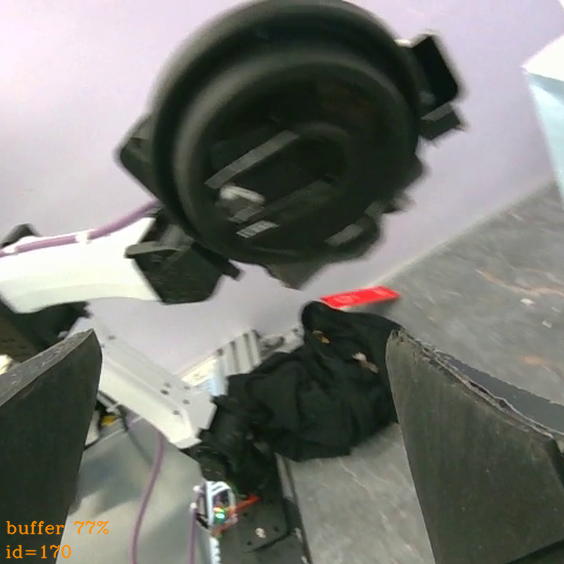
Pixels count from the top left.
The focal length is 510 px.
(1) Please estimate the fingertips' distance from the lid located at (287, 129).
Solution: 62 mm.
